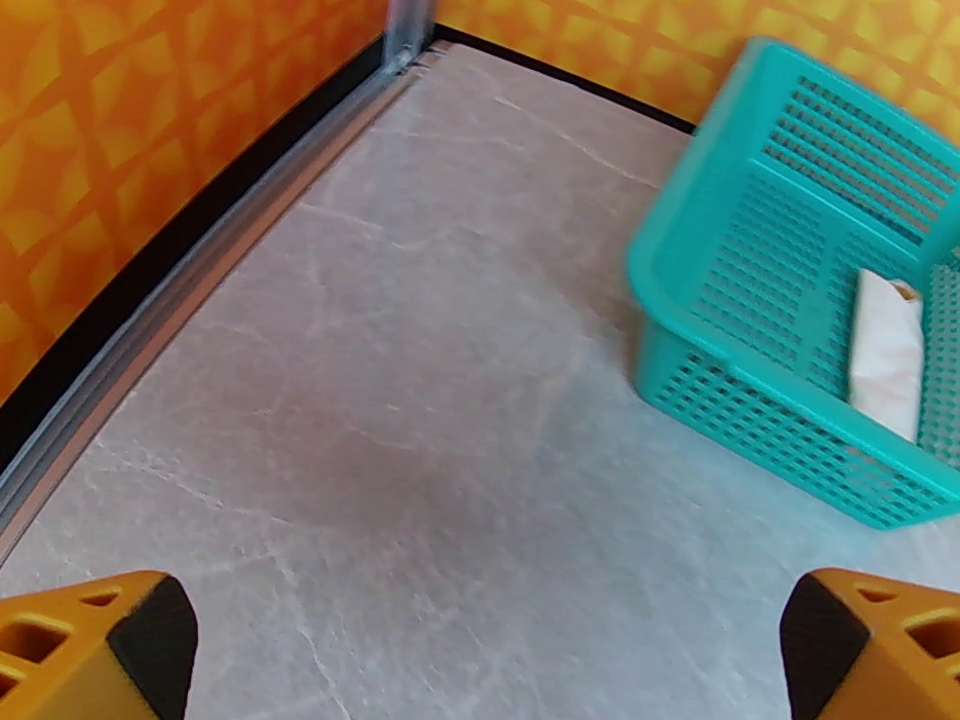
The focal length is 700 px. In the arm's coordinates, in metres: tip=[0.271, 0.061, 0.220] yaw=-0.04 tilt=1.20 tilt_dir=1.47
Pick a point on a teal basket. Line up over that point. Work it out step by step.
Teal basket: pixel (683, 214)
Going straight down, the gripper lands at: (365, 701)
Gap right in the picture ≈ 0.151 m
Gap up in the picture ≈ 0.226 m
Picture right, in the arm's axes = (cos(yaw), sin(yaw)) = (cos(-0.04), sin(-0.04)) = (0.999, -0.040)
Picture up, in the arm's axes = (-sin(yaw), cos(yaw)) = (0.040, 0.999)
Move = gap right × picture right + gap up × picture up = 0.151 × (0.999, -0.040) + 0.226 × (0.040, 0.999) = (0.160, 0.220) m
Target = tip + move = (0.271, 0.061) + (0.160, 0.220) = (0.431, 0.281) m
Distance to move = √(0.160² + 0.220²) = 0.272 m
Lined up before moving (within 0.02 m)? 0.272 ≥ 0.02, so no
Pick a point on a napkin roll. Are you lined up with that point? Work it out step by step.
Napkin roll: pixel (886, 356)
Going straight down, the gripper lands at: (365, 701)
Gap right in the picture ≈ 0.331 m
Gap up in the picture ≈ 0.182 m
Picture right, in the arm's axes = (cos(yaw), sin(yaw)) = (cos(-0.04), sin(-0.04)) = (0.999, -0.040)
Picture up, in the arm's axes = (-sin(yaw), cos(yaw)) = (0.040, 0.999)
Move = gap right × picture right + gap up × picture up = 0.331 × (0.999, -0.040) + 0.182 × (0.040, 0.999) = (0.338, 0.169) m
Target = tip + move = (0.271, 0.061) + (0.338, 0.169) = (0.609, 0.230) m
Distance to move = √(0.338² + 0.169²) = 0.378 m
Lined up (within 0.02 m)? 0.378 ≥ 0.02, so no
